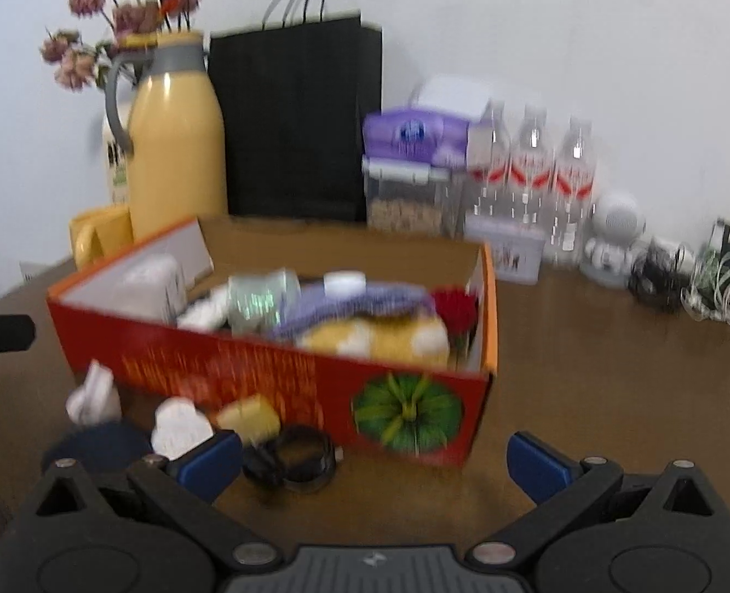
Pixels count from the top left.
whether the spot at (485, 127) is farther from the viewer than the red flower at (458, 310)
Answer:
yes
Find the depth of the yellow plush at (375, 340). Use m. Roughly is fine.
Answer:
Roughly 0.24 m from the viewpoint.
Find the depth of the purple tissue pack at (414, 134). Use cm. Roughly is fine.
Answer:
45 cm.
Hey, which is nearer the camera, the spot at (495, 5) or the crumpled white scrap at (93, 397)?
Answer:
The crumpled white scrap at (93, 397) is the nearer one.
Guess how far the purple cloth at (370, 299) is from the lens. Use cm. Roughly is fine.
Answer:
I'd say 24 cm.
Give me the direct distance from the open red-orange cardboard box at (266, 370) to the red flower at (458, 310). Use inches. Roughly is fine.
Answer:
approx 6 in
